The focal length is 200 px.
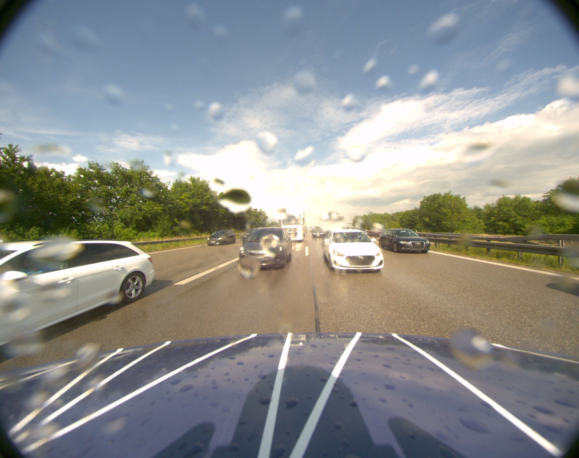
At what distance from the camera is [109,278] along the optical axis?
3.92 metres

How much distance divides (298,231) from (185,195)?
51.9ft

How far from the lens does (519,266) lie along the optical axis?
7730 millimetres

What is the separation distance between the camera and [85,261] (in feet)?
13.7

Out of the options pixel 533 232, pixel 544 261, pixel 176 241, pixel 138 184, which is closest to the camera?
pixel 544 261

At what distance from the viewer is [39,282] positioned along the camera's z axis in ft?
10.2

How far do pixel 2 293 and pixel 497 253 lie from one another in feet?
48.3

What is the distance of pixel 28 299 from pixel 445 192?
6570cm

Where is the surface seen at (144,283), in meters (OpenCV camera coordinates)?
(-3.46, 1.25, 4.83)

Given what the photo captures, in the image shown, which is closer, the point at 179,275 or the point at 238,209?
the point at 179,275

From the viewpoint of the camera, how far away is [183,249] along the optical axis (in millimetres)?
18403

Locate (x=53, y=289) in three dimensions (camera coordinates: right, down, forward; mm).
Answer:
(-3527, 864, 3019)

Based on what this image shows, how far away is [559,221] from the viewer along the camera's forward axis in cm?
2808

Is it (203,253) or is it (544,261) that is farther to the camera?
(203,253)

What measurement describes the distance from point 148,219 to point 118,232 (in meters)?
5.08

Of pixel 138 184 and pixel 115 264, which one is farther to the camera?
pixel 138 184

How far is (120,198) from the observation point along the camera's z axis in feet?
77.5

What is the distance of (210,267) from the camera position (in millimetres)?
9119

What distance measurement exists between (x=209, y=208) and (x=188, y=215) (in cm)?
527

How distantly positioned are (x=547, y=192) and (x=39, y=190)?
229 feet

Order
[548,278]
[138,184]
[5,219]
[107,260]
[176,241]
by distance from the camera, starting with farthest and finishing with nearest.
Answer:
1. [138,184]
2. [176,241]
3. [5,219]
4. [548,278]
5. [107,260]

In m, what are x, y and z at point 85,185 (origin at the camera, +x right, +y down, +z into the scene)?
(-20.36, -4.54, 20.14)

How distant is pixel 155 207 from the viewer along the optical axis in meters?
22.2
